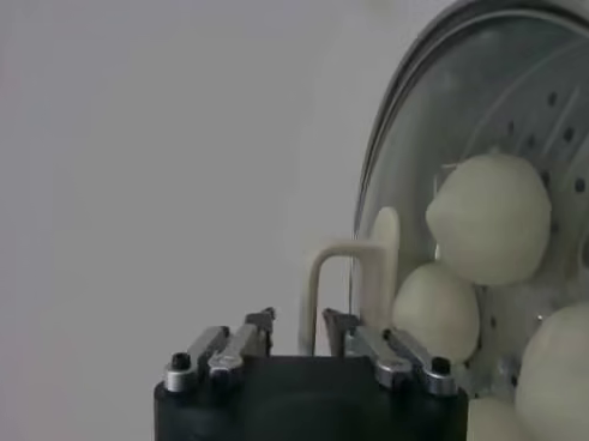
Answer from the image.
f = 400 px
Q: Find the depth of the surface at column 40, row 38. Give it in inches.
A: About 19.0 inches.
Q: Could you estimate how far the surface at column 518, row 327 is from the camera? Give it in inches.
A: About 9.4 inches.
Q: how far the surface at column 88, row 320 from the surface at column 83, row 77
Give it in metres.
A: About 0.324 metres.
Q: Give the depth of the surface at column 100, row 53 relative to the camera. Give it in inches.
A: About 19.1 inches.
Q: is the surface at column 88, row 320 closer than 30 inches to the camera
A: Yes.
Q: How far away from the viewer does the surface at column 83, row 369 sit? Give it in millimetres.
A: About 541 millimetres.
